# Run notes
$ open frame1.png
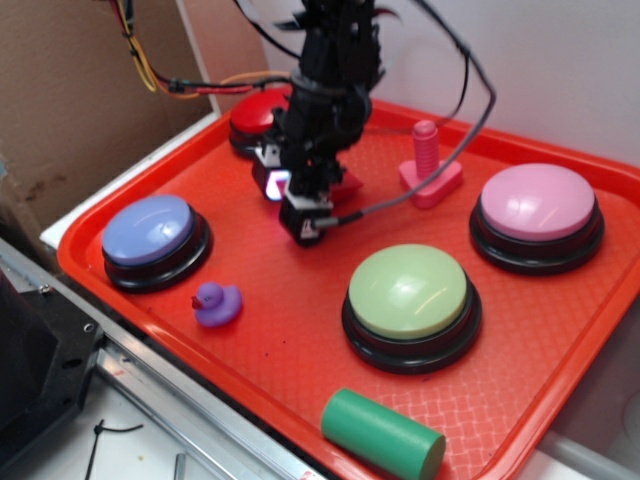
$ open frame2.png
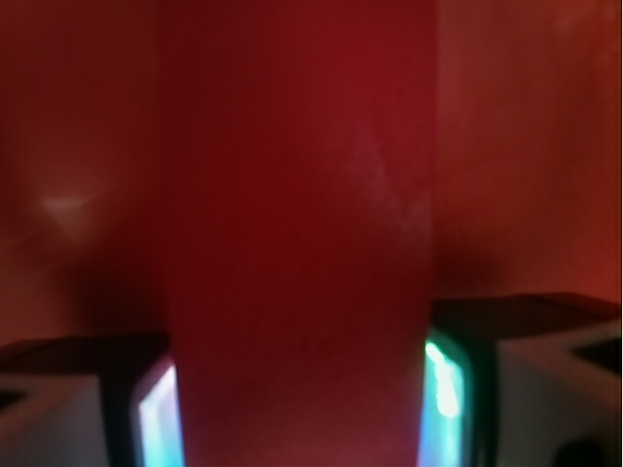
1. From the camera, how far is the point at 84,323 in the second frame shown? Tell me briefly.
About 7.8cm.
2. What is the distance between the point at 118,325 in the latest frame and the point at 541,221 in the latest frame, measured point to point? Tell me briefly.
~11.3cm
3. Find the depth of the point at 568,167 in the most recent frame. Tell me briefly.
Close to 7.5cm.
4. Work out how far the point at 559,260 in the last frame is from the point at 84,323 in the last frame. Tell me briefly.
Close to 12.9cm.
